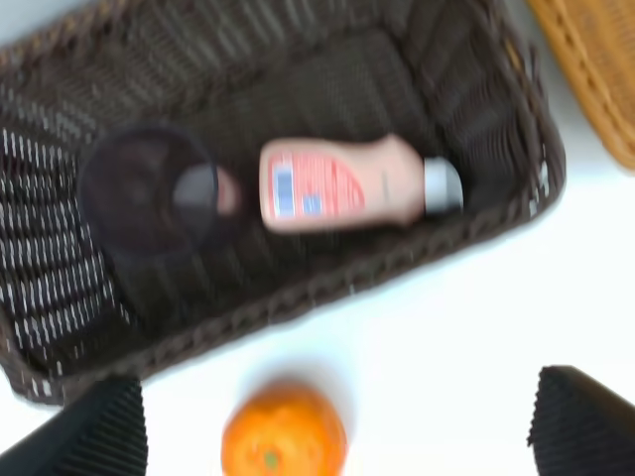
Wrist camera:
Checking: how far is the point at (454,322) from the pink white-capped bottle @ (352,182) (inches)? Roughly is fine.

About 4 in.

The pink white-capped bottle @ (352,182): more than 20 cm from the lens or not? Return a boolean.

True

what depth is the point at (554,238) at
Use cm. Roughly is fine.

About 36 cm.

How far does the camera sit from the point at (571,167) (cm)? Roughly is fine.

About 36 cm.

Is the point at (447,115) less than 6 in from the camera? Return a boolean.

False

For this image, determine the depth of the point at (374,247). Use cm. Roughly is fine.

About 32 cm.

